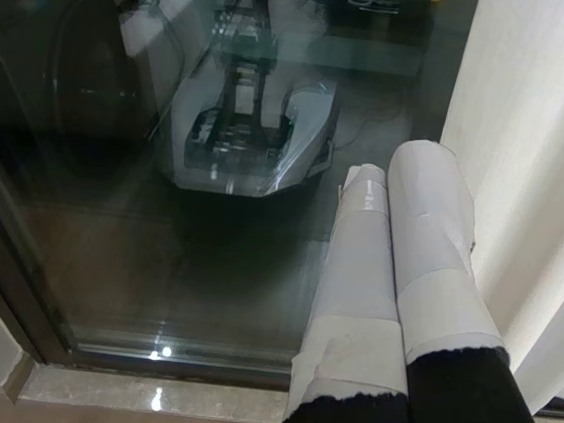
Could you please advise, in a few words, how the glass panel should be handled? Gently, without knocking it
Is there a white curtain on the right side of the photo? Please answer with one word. Yes
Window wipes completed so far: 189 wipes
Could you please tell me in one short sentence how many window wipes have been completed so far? So far, 189 wipes have been completed.
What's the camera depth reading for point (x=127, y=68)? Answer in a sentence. The camera depth at point (x=127, y=68) is 69.4 cm.
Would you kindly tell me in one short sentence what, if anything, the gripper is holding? The gripper isn't holding anything.
